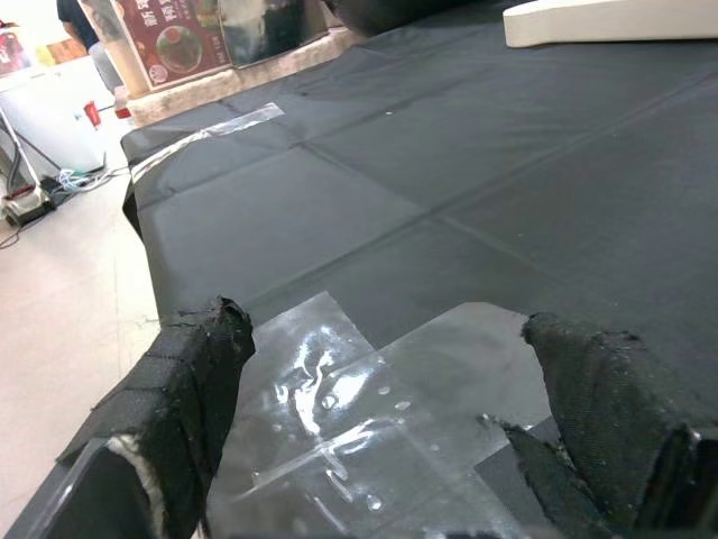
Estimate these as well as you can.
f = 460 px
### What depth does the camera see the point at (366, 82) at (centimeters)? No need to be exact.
Approximately 51 cm.

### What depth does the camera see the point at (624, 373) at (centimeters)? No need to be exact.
Approximately 7 cm.

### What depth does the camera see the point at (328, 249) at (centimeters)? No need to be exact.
Approximately 23 cm.

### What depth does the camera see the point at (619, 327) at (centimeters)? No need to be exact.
Approximately 15 cm.

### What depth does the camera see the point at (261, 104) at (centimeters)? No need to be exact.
Approximately 55 cm.

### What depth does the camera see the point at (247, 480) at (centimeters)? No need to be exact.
Approximately 13 cm.

